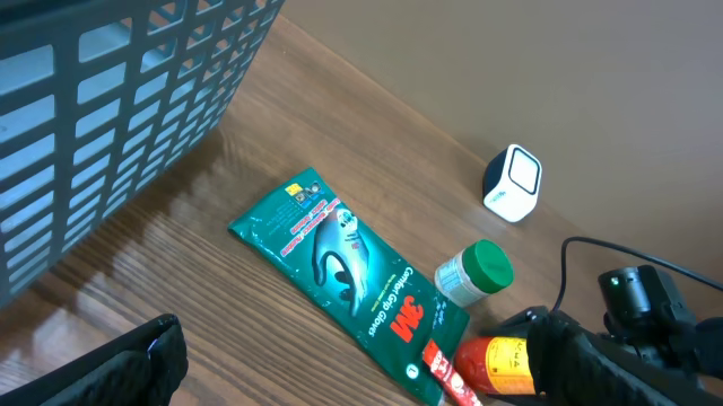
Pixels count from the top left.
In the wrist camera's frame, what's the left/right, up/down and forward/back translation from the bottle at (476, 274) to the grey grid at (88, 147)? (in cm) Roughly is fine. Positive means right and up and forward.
-29, +12, -24

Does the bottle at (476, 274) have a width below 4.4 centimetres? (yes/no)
no

